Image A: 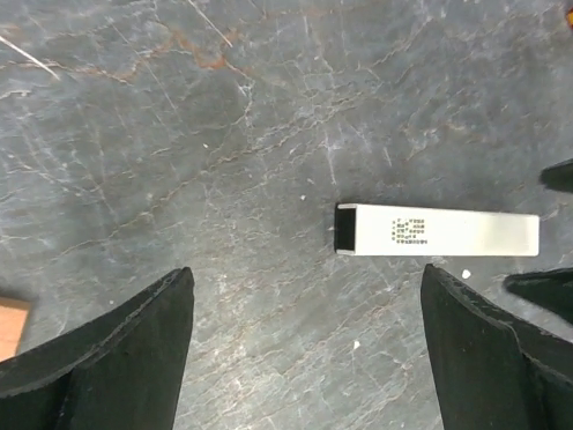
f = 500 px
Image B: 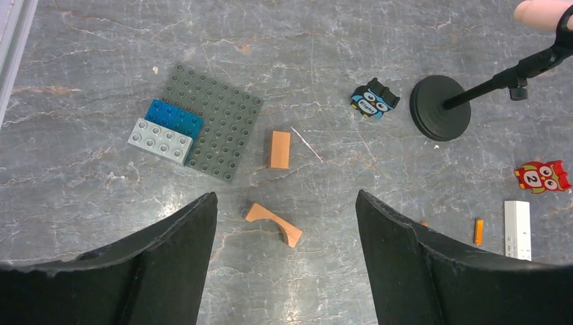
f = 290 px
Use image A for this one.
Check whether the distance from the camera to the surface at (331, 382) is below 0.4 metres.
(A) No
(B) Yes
B
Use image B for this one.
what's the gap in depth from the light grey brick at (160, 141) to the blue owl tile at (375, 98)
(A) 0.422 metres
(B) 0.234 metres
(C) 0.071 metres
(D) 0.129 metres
C
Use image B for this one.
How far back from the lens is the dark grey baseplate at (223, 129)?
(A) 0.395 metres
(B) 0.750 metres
A
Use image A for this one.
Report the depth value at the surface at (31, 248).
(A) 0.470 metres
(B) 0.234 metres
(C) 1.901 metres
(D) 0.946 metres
B
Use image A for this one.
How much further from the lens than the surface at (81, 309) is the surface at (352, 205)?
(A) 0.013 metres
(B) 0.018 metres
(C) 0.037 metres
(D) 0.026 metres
C
